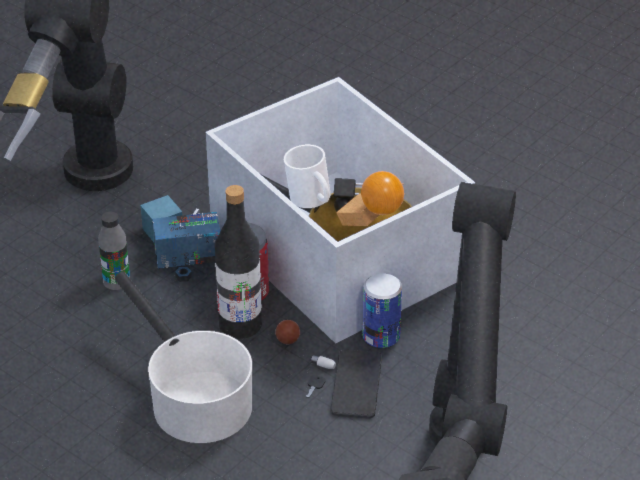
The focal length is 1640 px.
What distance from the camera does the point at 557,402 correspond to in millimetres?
2750

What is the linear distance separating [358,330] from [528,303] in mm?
316

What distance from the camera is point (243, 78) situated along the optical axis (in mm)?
3487

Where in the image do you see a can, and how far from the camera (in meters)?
(382, 310), 2.789 meters

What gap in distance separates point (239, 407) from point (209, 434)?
66mm

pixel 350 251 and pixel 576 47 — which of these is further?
pixel 576 47

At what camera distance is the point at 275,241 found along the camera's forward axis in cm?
290.3

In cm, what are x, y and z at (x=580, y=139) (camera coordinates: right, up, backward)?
(52.9, 20.4, -331.9)

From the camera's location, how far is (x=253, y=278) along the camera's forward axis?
2.795 meters

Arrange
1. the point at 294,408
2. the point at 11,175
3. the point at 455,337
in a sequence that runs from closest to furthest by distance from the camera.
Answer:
the point at 455,337, the point at 294,408, the point at 11,175

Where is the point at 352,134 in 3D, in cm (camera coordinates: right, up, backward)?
(6.2, 20.2, -312.4)

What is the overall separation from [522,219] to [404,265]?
365mm

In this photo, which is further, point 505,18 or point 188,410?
point 505,18

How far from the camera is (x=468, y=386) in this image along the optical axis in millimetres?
2402

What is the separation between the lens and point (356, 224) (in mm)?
2917

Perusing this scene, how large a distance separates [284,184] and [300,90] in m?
0.362

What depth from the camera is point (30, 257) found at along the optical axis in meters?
3.038

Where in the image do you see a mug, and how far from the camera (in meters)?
(307, 176), 2.896 meters

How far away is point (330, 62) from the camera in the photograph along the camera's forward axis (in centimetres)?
353.4
